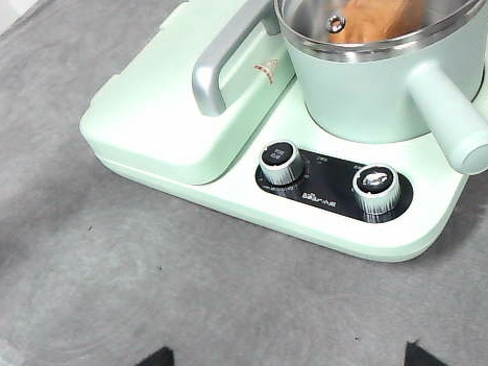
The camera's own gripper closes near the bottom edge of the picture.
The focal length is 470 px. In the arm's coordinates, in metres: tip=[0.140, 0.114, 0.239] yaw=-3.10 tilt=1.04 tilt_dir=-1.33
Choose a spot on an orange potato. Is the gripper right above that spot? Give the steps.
Orange potato: at (377, 16)
Going straight down, the gripper lands: below the image
Error right in the image ≈ 0.043 m
Error up in the image ≈ 0.284 m
Image right, in the arm's axes = (cos(yaw), sin(yaw)) = (cos(-3.10), sin(-3.10)) = (-0.999, -0.042)
Image up, in the arm's axes = (-sin(yaw), cos(yaw)) = (0.042, -0.999)
Move = error right * image right + error up * image up = 0.043 * (-0.999, -0.042) + 0.284 * (0.042, -0.999) = (-0.031, -0.286) m
Target = tip + move = (0.140, 0.114) + (-0.031, -0.286) = (0.109, -0.172) m
Length of the move = sqrt((-0.031)^2 + (-0.286)^2) = 0.288 m
Lined up (within 0.02 m)? 0.288 >= 0.02, so no
